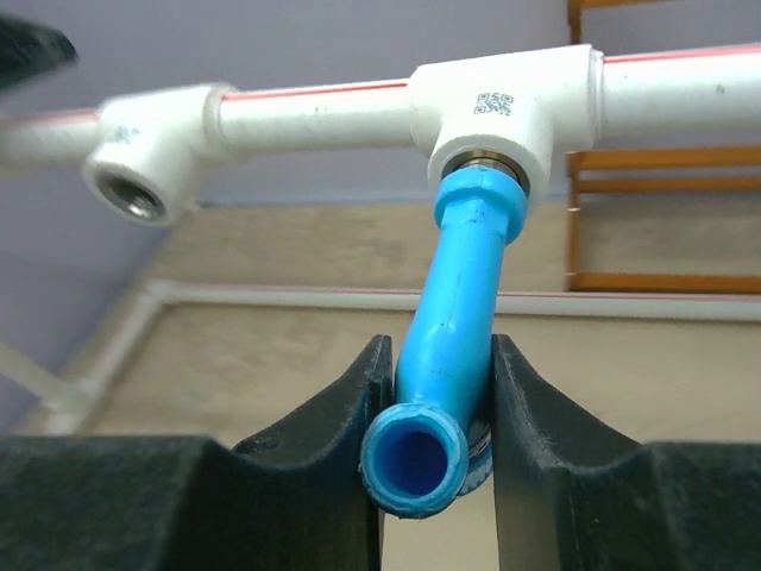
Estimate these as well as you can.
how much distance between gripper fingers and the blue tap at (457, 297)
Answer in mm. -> 28mm.
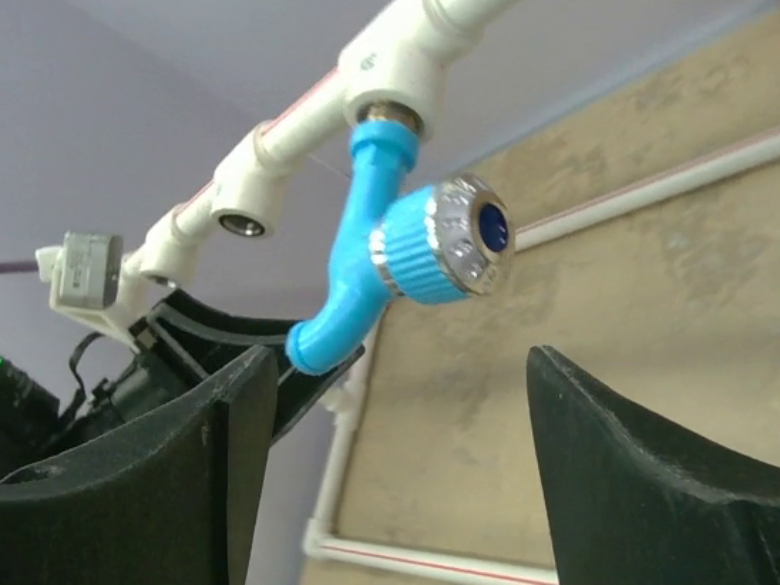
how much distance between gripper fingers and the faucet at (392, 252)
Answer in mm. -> 46mm.
